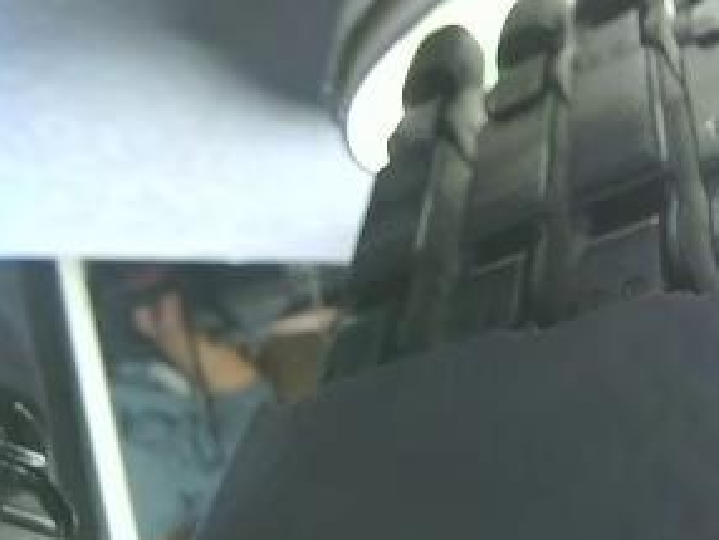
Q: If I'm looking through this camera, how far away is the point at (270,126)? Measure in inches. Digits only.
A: 11.4
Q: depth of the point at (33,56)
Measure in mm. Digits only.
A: 212
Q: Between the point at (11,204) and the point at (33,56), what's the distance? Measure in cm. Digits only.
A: 9.3
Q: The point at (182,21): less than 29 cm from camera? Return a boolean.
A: true
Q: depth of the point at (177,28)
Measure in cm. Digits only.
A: 21.6
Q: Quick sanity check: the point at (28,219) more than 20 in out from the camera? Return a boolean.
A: false
